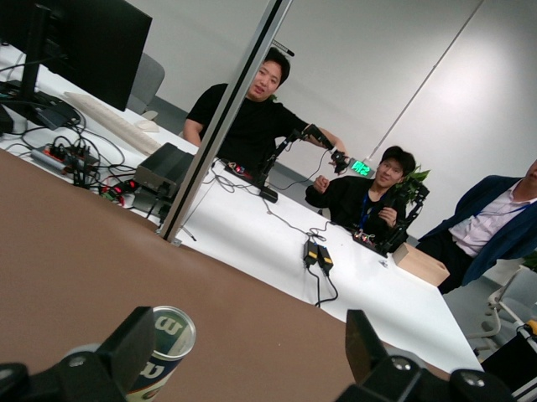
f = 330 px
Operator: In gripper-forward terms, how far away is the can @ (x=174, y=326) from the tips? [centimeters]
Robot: 28.6 cm ahead.
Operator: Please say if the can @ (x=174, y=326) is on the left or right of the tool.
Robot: Should be left.
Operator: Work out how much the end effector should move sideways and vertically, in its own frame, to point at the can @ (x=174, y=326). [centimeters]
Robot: The gripper should go 12.8 cm to the left and 13.7 cm down.
